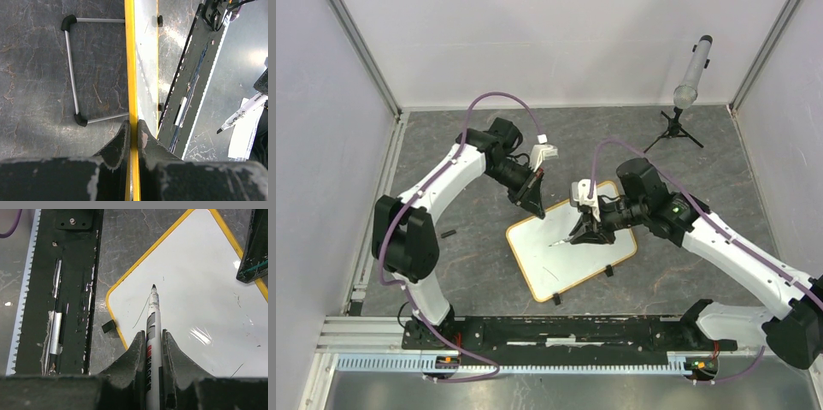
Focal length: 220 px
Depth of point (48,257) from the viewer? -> 0.412 m.
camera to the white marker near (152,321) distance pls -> 0.151 m.
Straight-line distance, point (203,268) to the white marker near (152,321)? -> 0.116 m.
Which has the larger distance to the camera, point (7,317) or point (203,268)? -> Point (7,317).
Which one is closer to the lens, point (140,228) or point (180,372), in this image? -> Point (180,372).
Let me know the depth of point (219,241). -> 0.216 m.
